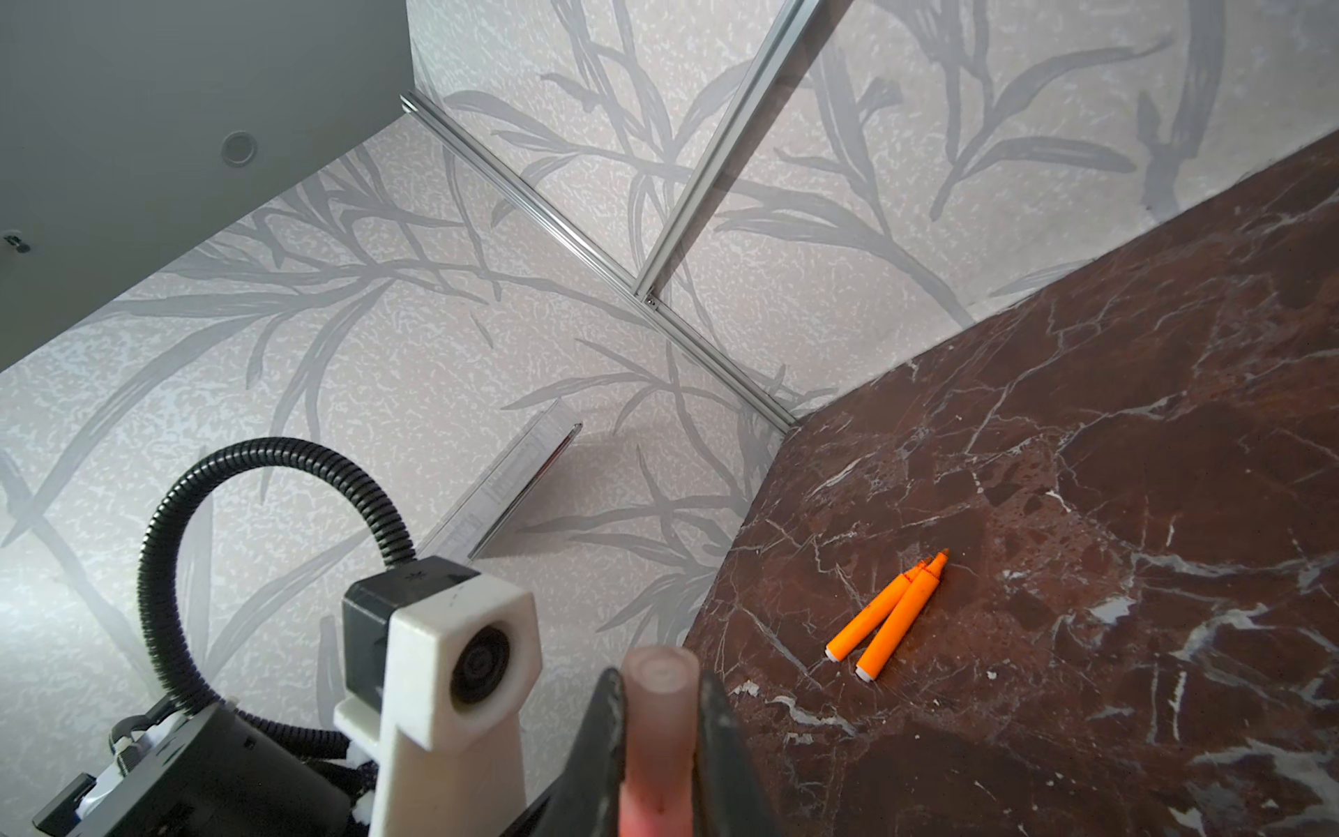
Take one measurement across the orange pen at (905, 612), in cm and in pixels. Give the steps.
Physical size ≈ 12.1 cm
Endpoints: (861, 678), (947, 552)
Size in pixels = sqrt((947 - 861)^2 + (678 - 552)^2) = 153 px
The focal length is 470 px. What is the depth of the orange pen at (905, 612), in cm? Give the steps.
Depth = focal length * physical size / size in pixels = 470 * 12.1 / 153 = 37.2 cm
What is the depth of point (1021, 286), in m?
0.559
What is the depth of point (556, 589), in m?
0.753
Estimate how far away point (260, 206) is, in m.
0.763
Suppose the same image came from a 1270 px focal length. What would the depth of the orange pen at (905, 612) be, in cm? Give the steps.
Depth = focal length * physical size / size in pixels = 1270 * 12.1 / 153 = 100.4 cm
